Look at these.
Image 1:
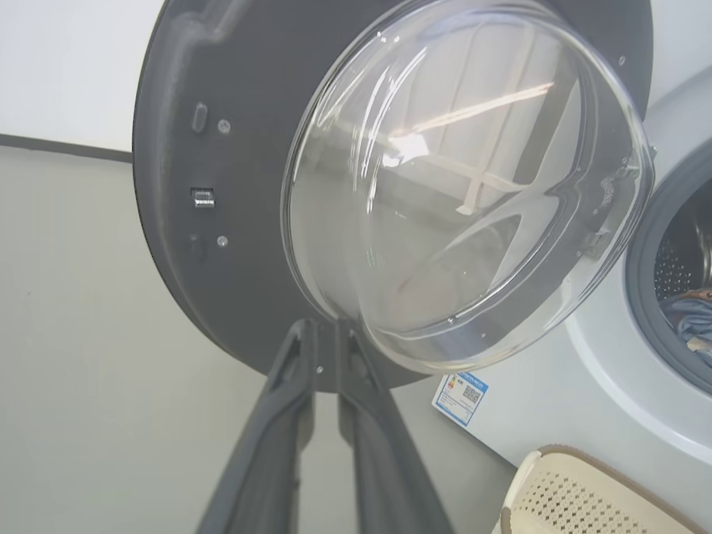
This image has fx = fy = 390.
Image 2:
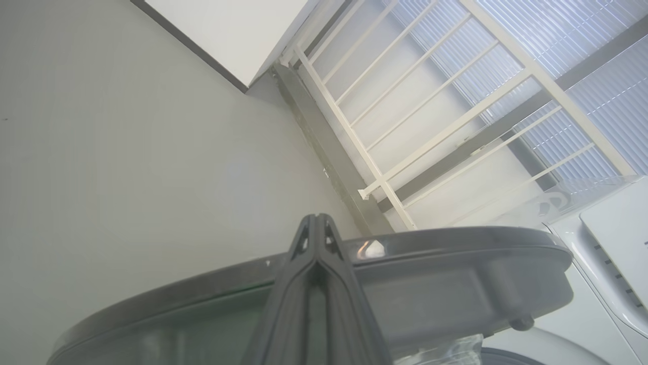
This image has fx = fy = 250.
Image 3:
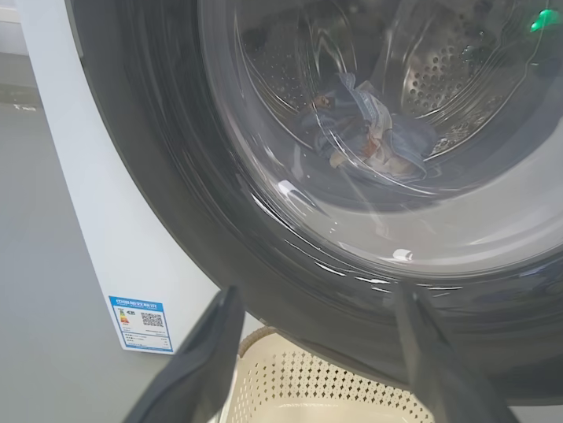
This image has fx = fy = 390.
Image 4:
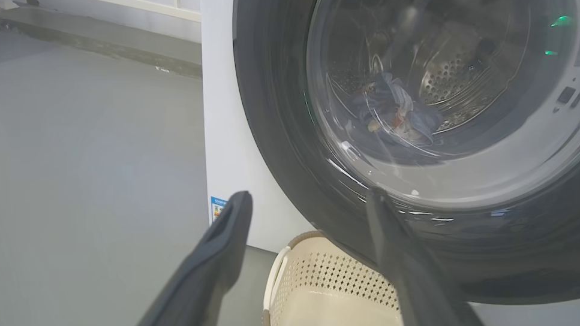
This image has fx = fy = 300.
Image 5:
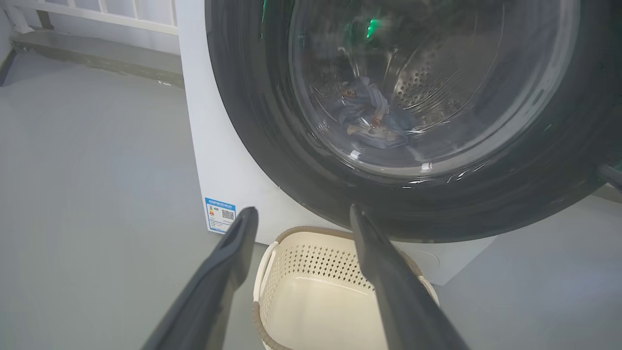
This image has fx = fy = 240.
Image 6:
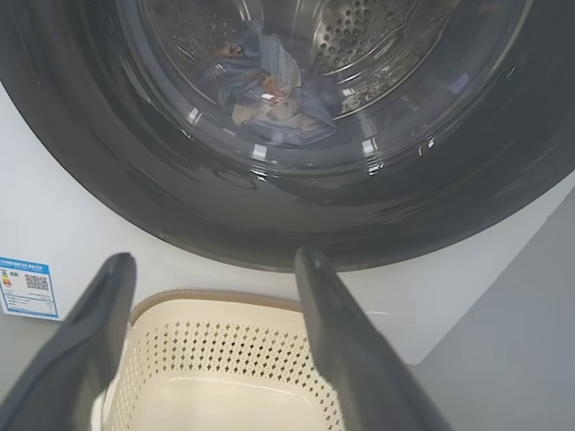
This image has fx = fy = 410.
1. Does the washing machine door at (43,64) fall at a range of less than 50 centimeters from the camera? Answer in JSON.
{"estimate": true}
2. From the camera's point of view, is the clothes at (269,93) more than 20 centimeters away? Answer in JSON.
{"estimate": true}
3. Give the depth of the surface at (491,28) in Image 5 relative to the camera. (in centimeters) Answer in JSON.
{"estimate_cm": 25.6}
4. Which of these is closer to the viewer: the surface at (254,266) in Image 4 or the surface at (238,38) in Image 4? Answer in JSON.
{"estimate": "surface at (238,38) in Image 4"}
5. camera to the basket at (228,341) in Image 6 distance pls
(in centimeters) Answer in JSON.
{"estimate_cm": 49.7}
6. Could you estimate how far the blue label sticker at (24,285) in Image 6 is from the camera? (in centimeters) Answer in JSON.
{"estimate_cm": 44.9}
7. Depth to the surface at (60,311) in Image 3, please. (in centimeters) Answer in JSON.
{"estimate_cm": 58.5}
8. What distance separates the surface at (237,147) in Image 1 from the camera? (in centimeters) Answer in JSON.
{"estimate_cm": 22.3}
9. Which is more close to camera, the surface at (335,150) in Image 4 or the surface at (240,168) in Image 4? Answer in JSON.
{"estimate": "surface at (335,150) in Image 4"}
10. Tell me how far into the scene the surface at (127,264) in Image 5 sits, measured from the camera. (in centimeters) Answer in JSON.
{"estimate_cm": 44.0}
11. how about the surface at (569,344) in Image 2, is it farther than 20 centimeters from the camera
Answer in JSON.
{"estimate": true}
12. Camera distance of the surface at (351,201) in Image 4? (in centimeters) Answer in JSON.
{"estimate_cm": 41.1}
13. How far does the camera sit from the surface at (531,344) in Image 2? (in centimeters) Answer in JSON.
{"estimate_cm": 33.2}
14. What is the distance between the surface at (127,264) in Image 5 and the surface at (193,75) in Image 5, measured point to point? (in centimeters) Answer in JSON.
{"estimate_cm": 38.1}
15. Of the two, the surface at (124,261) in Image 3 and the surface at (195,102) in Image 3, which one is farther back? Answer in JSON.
{"estimate": "surface at (124,261) in Image 3"}
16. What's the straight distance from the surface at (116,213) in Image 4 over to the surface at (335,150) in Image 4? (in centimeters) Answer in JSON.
{"estimate_cm": 47.1}
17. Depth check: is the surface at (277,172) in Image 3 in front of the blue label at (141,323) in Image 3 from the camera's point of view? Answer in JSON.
{"estimate": true}
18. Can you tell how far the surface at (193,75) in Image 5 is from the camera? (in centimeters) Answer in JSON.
{"estimate_cm": 33.0}
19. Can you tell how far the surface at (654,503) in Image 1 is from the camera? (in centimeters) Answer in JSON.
{"estimate_cm": 49.2}
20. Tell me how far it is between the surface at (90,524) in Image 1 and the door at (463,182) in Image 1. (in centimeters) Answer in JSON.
{"estimate_cm": 53.3}
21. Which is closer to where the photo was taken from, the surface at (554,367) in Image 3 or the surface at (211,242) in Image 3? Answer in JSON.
{"estimate": "surface at (554,367) in Image 3"}
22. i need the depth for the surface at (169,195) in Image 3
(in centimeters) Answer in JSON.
{"estimate_cm": 34.9}
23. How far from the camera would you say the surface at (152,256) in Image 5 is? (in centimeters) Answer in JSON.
{"estimate_cm": 46.5}
